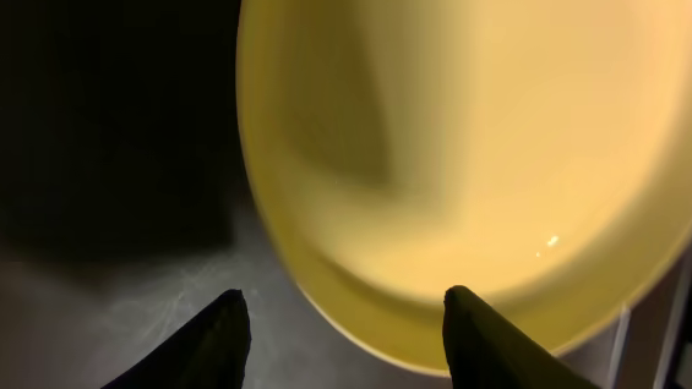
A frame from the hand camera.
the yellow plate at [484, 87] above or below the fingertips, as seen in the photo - Above.
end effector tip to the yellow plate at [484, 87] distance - 3.1 inches.
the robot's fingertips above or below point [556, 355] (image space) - Above.
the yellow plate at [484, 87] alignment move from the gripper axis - 1.8 inches to the right, then 1.6 inches up.
